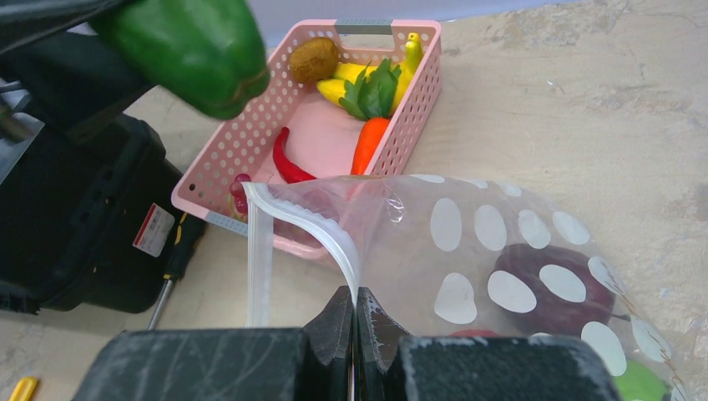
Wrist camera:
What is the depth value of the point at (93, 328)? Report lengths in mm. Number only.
438
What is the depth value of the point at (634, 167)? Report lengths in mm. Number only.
337
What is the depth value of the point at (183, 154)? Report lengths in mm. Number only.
554
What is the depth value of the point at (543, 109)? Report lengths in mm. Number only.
398
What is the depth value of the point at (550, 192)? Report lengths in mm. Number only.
349
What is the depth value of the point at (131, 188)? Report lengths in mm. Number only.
381
